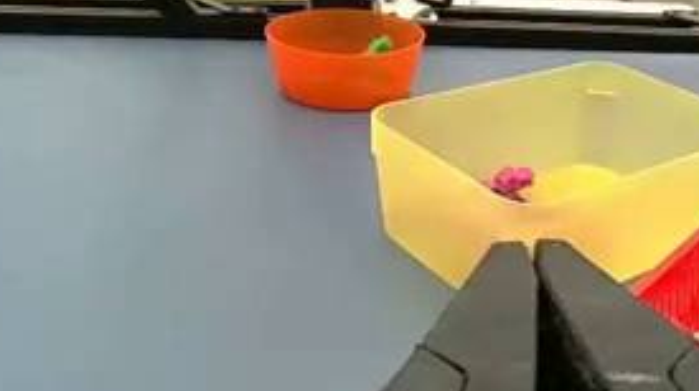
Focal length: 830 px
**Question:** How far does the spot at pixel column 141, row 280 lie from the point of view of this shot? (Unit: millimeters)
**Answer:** Roughly 397 mm.

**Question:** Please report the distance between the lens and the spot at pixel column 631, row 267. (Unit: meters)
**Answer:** Around 0.40 m.

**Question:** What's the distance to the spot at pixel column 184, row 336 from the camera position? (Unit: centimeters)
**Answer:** Approximately 36 cm.

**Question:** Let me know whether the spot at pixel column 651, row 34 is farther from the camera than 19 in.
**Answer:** yep

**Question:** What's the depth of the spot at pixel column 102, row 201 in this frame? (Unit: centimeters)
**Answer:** 46 cm or so.

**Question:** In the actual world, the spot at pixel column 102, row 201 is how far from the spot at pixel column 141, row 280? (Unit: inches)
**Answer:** roughly 3 in

